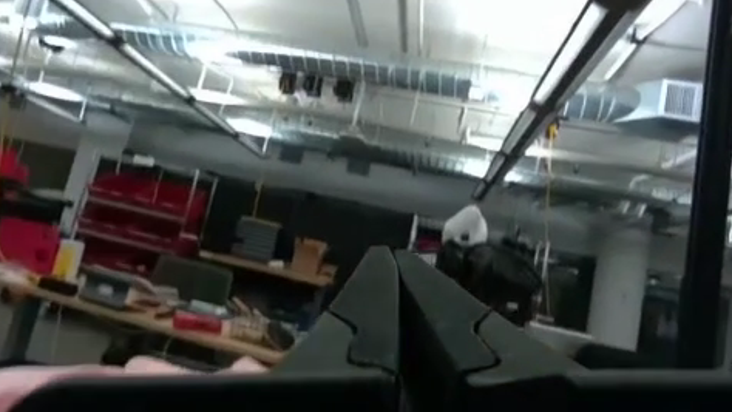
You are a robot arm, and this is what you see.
- How much distance separates the camera from the point at column 238, row 139?
1. 10.0 m 2. 5.0 m
- 2. 5.0 m
- How much distance separates the camera from the point at column 190, row 207?
1. 7.3 m 2. 2.2 m 3. 4.9 m 4. 3.3 m
- 3. 4.9 m
- How much distance separates the camera from the point at column 300, row 176?
1. 10.4 m 2. 5.0 m
- 2. 5.0 m
- How much distance separates the camera from the point at column 655, row 209?
1. 4.9 m 2. 3.1 m
- 1. 4.9 m
- How much distance separates the camera from the point at column 90, row 354?
1. 2.7 m 2. 7.6 m 3. 4.5 m
- 1. 2.7 m
- How much distance separates the camera from the point at column 73, row 168?
1. 4.9 m 2. 10.7 m
- 1. 4.9 m
